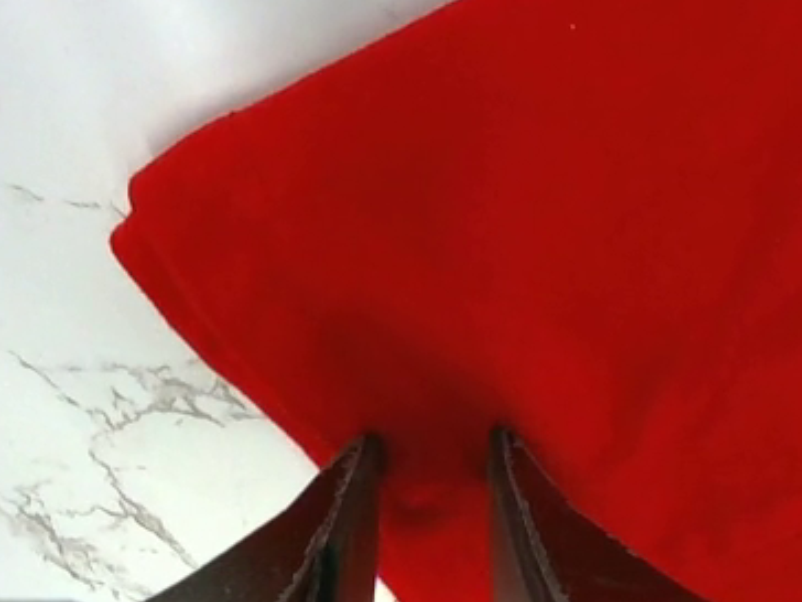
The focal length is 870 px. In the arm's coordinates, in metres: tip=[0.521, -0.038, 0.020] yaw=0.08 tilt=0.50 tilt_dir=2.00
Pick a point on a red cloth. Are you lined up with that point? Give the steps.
Red cloth: at (743, 199)
Where the gripper would land: (433, 445)
Gap right in the image ≈ 0.047 m
Gap up in the image ≈ 0.045 m
Image right, in the arm's axes = (cos(yaw), sin(yaw)) = (cos(0.08), sin(0.08)) = (0.997, 0.080)
Image up, in the arm's axes = (-sin(yaw), cos(yaw)) = (-0.080, 0.997)
Move = gap right · image right + gap up · image up = 0.047 · (0.997, 0.080) + 0.045 · (-0.080, 0.997) = (0.043, 0.049) m
Goal = tip + move = (0.521, -0.038) + (0.043, 0.049) = (0.564, 0.011) m
Distance to move = √(0.043² + 0.049²) = 0.065 m
Lined up (within 0.02 m)? 0.065 ≥ 0.02, so no
